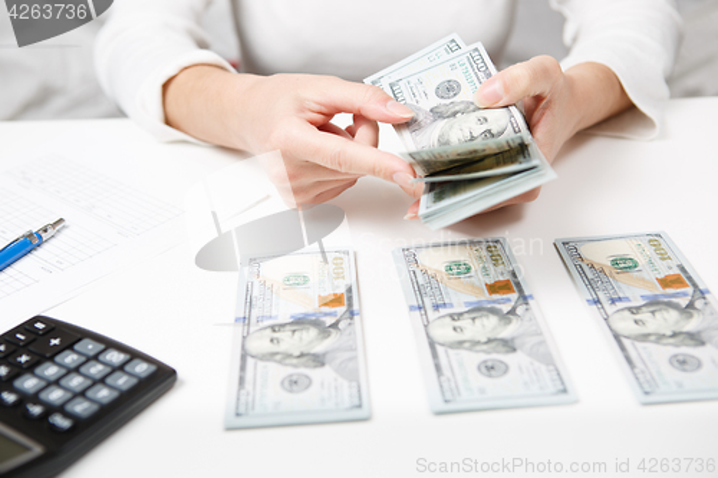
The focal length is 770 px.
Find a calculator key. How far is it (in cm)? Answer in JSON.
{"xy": [53, 343], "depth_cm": 37.5}
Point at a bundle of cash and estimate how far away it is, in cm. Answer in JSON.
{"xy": [460, 134], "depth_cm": 45.0}
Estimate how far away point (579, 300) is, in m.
0.40
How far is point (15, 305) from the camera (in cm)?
41.6
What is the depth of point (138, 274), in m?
0.44
